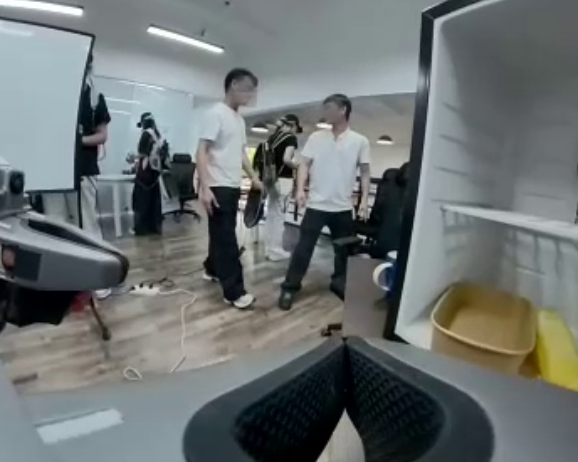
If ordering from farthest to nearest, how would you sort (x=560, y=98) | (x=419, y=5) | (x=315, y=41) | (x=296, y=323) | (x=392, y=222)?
(x=315, y=41) > (x=419, y=5) > (x=296, y=323) > (x=392, y=222) > (x=560, y=98)

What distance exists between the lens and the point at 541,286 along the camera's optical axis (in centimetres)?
27.3

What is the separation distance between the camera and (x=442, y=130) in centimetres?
25.5

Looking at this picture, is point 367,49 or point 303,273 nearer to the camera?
point 303,273

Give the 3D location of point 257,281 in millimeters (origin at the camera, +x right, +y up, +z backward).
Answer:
(-286, -457, -2348)

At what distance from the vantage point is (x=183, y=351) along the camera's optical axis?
140.3 cm

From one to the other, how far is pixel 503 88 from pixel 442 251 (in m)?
0.278

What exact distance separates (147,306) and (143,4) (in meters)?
4.368

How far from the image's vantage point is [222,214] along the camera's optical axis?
1717 mm

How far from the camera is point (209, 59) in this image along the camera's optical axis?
4194 millimetres

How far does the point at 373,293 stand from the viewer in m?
0.542

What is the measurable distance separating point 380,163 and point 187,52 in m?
4.201

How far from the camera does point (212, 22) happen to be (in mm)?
3632

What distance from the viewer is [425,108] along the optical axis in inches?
9.87

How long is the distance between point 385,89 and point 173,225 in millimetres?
3737

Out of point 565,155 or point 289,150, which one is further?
point 289,150

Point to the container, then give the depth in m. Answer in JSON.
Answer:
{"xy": [488, 326], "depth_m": 0.284}

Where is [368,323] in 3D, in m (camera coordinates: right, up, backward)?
(0.136, -0.167, -0.428)
